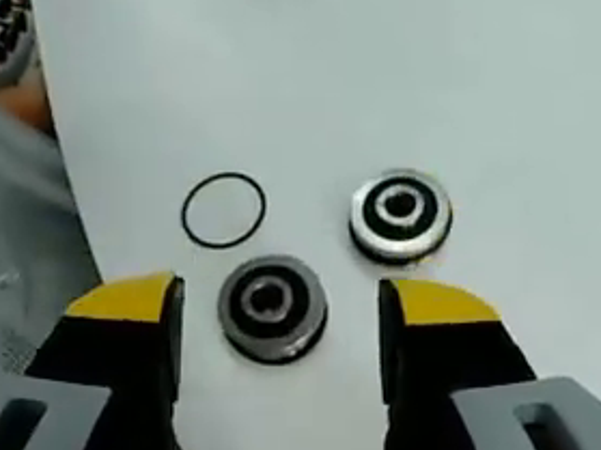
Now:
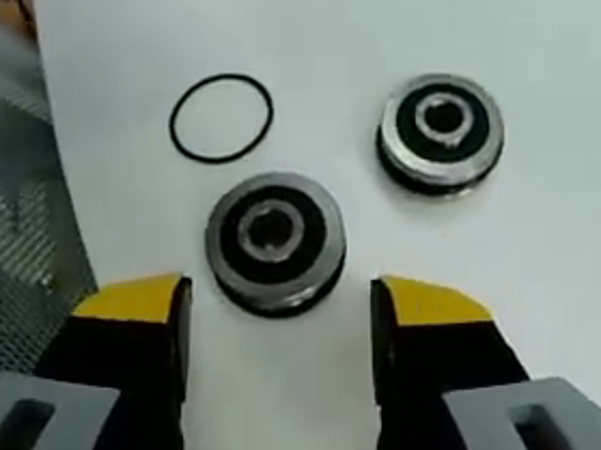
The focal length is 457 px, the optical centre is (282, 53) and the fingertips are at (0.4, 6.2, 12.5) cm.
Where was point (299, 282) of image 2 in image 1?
[293, 335]
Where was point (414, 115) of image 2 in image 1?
[376, 205]
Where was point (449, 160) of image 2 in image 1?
[406, 238]
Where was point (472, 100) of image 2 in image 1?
[424, 189]
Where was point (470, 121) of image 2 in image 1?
[422, 206]
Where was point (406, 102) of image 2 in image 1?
[370, 194]
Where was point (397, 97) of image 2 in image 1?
[363, 191]
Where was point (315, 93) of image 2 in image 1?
[301, 177]
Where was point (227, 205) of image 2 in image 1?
[232, 282]
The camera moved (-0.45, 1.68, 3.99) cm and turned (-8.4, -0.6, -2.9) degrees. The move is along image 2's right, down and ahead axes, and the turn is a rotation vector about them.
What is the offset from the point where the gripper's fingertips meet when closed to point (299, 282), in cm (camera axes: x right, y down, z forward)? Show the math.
Match in image 1: (293, 335)
Lens distortion: too large to triangulate
Estimated depth ≈ 11.5 cm
Right of the camera ≈ 0.5 cm
Down from the camera ≈ 6.3 cm
Offset = (right, down, depth) − fingertips = (0.5, 6.3, 11.5) − (0.4, 6.2, 12.5) = (0.1, 0.1, -1.0) cm
Between the fingers? yes
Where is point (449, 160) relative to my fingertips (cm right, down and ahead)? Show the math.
Match in image 1: (406, 238)
Lens distortion: noticeable, but triangulation still works here
Without the rotation = (406, 238) rotated by (8.4, 0.6, 2.9) degrees = (398, 170)
Disparity in x = 398 − 449 = -51 px
Pixels from centre = 398 − 282 = 116 px
Depth = (focal length × move right − pixels from centre × move ahead) / disparity = (457 × (-0.45) − 116 × 3.99) / (-51) = (-205.65 − 462.84) / (-51) = -668.49 / (-51) = 13.1 cm
Right of the camera ≈ 5.1 cm
Down from the camera ≈ 3.3 cm
Offset = (right, down, depth) − fingertips = (5.1, 3.3, 13.1) − (0.4, 6.2, 12.5) = (4.7, -2.9, 0.6) cm
Between the fingers? no
